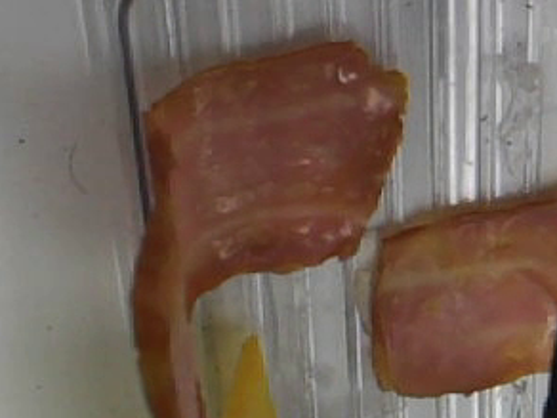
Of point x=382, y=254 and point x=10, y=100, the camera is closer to point x=10, y=100.
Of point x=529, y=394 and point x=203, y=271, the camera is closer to point x=203, y=271.
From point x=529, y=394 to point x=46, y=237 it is one hundred twenty-six millimetres.
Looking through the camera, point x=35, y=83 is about one hundred eighty-three millimetres away.
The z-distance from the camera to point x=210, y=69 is one hundred eighty-nine millimetres.
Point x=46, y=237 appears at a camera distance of one hundred ninety-six millimetres.
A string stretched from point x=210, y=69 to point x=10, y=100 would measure forty-one millimetres.
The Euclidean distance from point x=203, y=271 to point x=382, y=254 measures forty-two millimetres.
